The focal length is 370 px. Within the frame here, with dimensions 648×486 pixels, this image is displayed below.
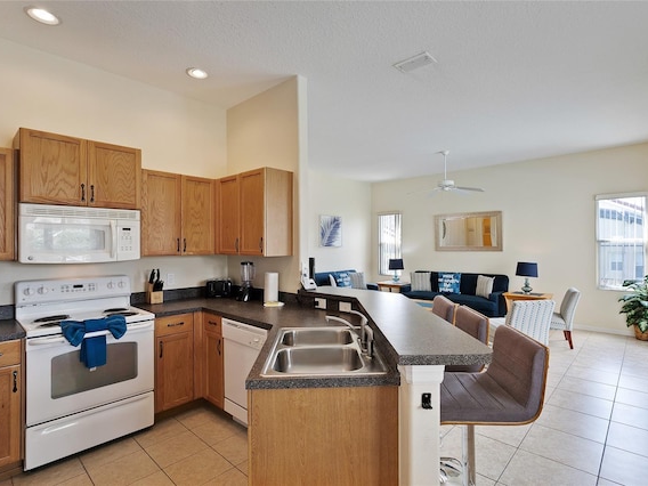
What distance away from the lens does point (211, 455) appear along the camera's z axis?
8.20 ft

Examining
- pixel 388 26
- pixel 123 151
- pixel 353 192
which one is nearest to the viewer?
pixel 388 26

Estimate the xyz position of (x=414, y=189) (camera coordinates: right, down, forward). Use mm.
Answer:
(1994, -1163, 7980)

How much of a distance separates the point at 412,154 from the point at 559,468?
4.67m

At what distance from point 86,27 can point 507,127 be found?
441 centimetres

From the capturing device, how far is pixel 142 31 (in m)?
2.54

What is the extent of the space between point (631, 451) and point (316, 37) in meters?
3.59

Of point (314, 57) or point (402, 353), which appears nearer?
point (402, 353)

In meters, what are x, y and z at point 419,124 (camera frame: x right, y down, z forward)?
(1.18, -1.46, 4.49)

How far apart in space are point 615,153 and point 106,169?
22.1 ft

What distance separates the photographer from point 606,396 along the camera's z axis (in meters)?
3.32

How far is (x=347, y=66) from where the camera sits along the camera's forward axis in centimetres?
300

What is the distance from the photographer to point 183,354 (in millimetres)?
3050

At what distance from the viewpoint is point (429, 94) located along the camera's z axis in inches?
141

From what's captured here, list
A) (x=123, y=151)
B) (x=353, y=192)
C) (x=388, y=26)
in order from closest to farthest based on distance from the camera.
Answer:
(x=388, y=26), (x=123, y=151), (x=353, y=192)

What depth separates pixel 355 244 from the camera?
8384 millimetres

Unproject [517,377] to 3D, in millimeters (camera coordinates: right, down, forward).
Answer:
(908, 628, 1696)

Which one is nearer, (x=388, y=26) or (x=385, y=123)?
(x=388, y=26)

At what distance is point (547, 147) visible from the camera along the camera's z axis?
218 inches

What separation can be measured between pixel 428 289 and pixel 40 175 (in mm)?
6256

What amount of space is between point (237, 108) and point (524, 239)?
5.34 m

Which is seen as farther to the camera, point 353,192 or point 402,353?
point 353,192

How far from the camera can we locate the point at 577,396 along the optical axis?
3346 mm
